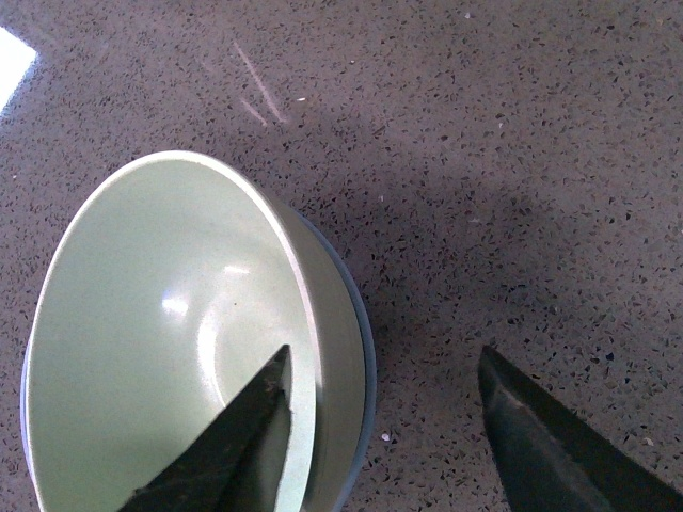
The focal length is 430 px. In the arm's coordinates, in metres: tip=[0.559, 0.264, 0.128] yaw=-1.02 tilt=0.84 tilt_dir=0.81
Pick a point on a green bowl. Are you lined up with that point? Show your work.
Green bowl: pixel (184, 274)
Going straight down, the gripper lands at: (415, 368)
Gap right in the image ≈ -0.093 m
Gap up in the image ≈ 0.037 m
Image right, in the arm's axes = (cos(yaw), sin(yaw)) = (cos(-1.02), sin(-1.02)) = (0.523, -0.852)
Image up, in the arm's axes = (-sin(yaw), cos(yaw)) = (0.852, 0.523)
Move = gap right × image right + gap up × image up = -0.093 × (0.523, -0.852) + 0.037 × (0.852, 0.523) = (-0.017, 0.099) m
Target = tip + move = (0.559, 0.264) + (-0.017, 0.099) = (0.542, 0.363) m
Length of the move = √((-0.017)² + 0.099²) = 0.100 m
Lined up (within 0.02 m)? 0.100 ≥ 0.02, so no
